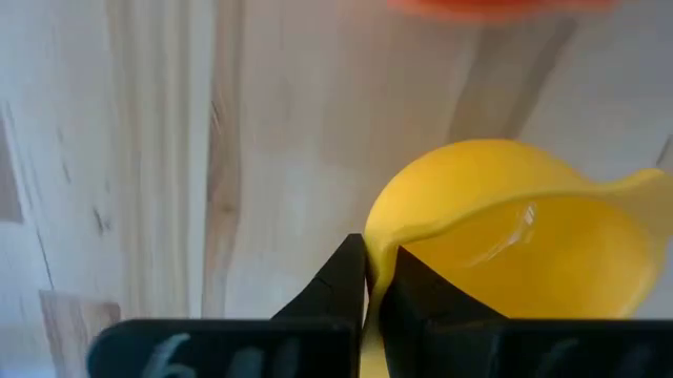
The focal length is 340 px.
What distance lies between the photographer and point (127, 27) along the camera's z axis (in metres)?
0.125

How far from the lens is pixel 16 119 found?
142mm

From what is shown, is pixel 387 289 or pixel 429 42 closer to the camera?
pixel 387 289

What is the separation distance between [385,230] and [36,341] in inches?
8.99

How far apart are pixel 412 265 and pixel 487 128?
0.077 m

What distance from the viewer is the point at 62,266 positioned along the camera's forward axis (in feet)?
0.565

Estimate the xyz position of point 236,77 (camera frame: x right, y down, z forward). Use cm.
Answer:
(-3.9, -4.4, 13.0)

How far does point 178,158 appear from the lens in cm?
14.5

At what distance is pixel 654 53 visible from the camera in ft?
0.388

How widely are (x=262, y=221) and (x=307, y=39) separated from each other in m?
0.079

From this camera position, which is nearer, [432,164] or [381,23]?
[432,164]

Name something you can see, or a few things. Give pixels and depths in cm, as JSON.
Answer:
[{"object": "yellow cup", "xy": [505, 242], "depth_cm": 11.7}]

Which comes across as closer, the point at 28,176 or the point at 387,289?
the point at 387,289

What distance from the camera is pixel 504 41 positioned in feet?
0.392

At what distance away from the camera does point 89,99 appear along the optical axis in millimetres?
137

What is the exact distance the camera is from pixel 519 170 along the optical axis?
86 millimetres

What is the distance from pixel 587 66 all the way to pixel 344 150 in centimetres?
9.3

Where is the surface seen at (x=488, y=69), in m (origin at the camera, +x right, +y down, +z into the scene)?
(0.055, -0.045, 0.124)
